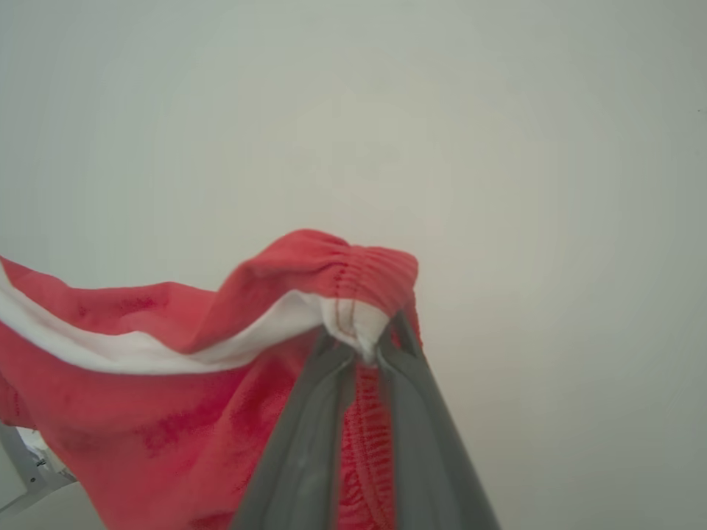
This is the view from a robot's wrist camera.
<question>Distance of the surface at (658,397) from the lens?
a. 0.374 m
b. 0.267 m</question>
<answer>b.</answer>
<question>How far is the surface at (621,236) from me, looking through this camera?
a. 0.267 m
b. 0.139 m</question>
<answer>a.</answer>
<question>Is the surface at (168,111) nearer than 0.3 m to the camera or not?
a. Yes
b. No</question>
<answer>b.</answer>
